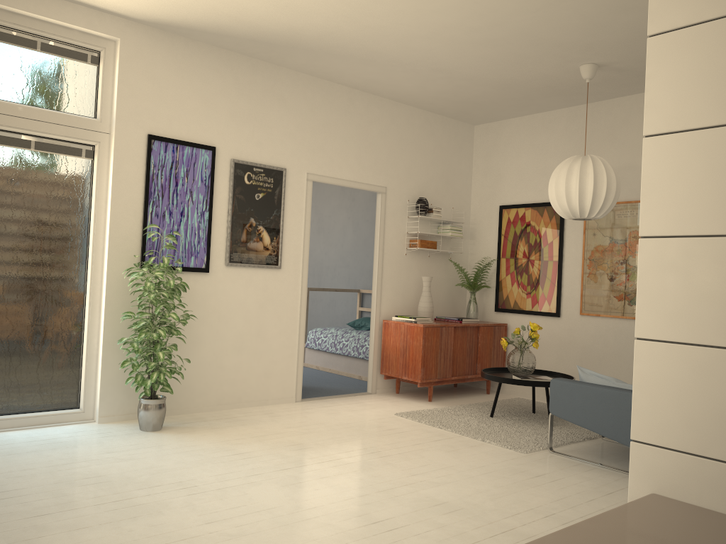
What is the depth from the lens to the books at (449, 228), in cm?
668.1
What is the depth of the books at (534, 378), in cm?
511.5
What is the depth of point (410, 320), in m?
6.049
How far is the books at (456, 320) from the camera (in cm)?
644.9
